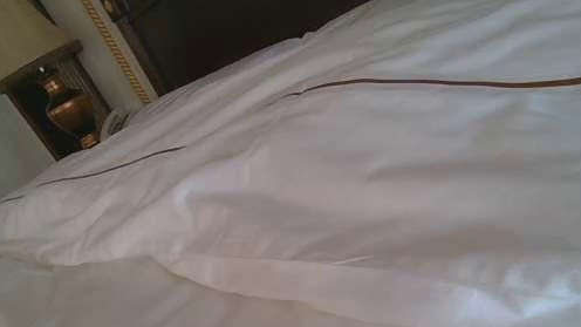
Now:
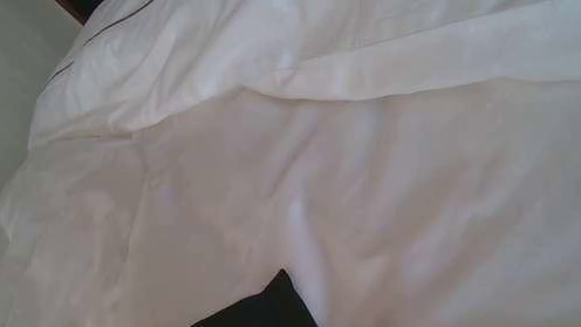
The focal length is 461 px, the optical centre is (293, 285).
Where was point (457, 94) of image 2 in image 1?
[276, 303]
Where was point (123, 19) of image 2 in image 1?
[77, 177]
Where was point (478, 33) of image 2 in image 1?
[281, 269]
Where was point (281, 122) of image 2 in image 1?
[165, 291]
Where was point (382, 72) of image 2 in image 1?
[231, 276]
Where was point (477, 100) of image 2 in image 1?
[285, 310]
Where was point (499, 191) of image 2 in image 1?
out of view
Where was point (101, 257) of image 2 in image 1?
out of view
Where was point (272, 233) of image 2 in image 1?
out of view
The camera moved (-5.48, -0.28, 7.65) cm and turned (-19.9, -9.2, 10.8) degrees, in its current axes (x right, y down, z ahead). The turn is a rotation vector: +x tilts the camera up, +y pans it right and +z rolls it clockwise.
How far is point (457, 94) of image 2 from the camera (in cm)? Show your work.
Same point in image 1: (276, 303)
Lens distortion: small
Corrected for the turn = (276, 303) rotated by (19.9, 9.2, -10.8) degrees = (340, 134)
Shift in x = 340 - 457 = -117 px
Pixels from centre = 340 - 293 = 47 px
Depth = (focal length * move right - pixels from centre * move ahead) / shift = (461 * (-5.48) - 47 * 7.65) / (-117) = (-2526.28 - 359.55) / (-117) = -2885.83 / (-117) = 24.7 cm
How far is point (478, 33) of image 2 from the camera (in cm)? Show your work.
Same point in image 1: (281, 269)
Lens distortion: small
Corrected for the turn = (281, 269) rotated by (19.9, 9.2, -10.8) degrees = (338, 95)
Shift in x = 338 - 478 = -140 px
Pixels from centre = 338 - 293 = 45 px
Depth = (focal length * move right - pixels from centre * move ahead) / shift = (461 * (-5.48) - 45 * 7.65) / (-140) = (-2526.28 - 344.25) / (-140) = -2870.53 / (-140) = 20.5 cm
